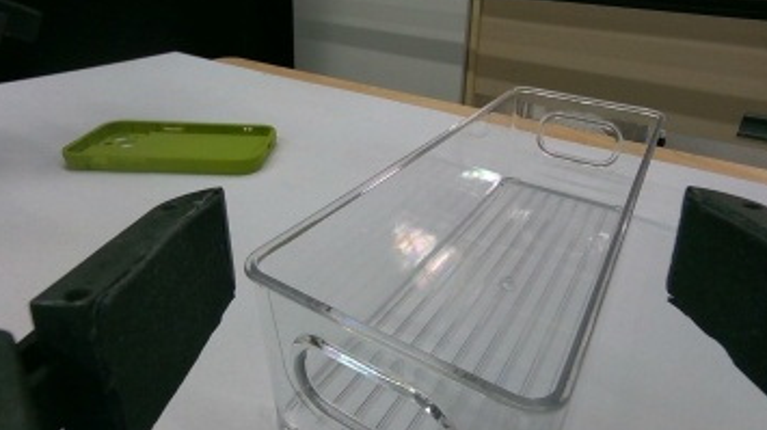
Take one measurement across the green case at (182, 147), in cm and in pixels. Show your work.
Real size ≈ 16.0 cm
Opposite edges: (70, 144), (271, 150)
Size in the image = √((271 − 70)² + (150 − 144)²) = 201 px
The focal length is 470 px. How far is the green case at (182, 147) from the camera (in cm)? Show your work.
Depth = focal length × real size / size in the image = 470 × 16.0 / 201 = 37.4 cm
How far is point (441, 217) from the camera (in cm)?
27.5
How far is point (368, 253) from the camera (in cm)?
20.9
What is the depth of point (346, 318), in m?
0.12
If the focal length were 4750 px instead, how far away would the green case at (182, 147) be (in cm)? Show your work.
Depth = focal length × real size / size in the image = 4750 × 16.0 / 201 = 378.1 cm
